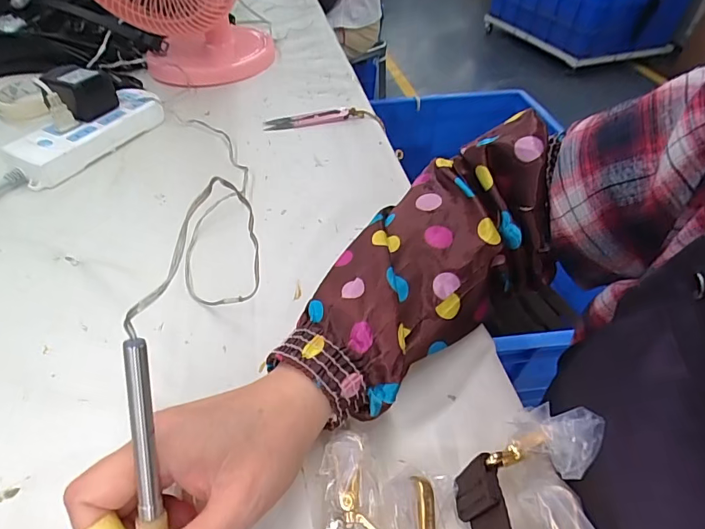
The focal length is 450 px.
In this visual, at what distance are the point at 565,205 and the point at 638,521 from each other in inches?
6.51

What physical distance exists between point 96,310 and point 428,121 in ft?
3.502

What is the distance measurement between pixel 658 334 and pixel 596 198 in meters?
0.082

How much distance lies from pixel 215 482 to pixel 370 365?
0.322 ft

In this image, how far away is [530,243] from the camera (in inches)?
11.84

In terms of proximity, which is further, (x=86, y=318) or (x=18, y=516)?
(x=86, y=318)

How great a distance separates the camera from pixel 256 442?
0.646 feet

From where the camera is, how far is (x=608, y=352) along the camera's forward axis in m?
0.253

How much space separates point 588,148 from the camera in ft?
0.887

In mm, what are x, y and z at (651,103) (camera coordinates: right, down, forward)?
(158, -86, 255)

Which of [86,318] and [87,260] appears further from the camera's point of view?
[87,260]

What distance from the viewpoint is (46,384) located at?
0.921ft

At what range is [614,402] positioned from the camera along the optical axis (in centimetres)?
23.5

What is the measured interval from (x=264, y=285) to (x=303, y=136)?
231mm

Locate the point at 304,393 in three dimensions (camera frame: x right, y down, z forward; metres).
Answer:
(-0.025, 0.066, 0.226)

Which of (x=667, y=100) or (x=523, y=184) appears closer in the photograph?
(x=667, y=100)

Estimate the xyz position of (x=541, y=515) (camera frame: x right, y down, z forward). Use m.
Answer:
(0.088, 0.119, 0.221)

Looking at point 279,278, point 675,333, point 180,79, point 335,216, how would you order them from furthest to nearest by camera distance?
point 180,79 > point 335,216 > point 279,278 > point 675,333

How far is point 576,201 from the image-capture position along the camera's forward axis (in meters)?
0.277

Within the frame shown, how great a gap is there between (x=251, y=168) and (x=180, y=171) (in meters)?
0.076

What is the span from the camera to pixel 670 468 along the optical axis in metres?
0.203

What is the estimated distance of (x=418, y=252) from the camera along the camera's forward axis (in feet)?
0.941

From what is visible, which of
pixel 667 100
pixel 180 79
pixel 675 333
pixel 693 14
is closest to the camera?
pixel 675 333
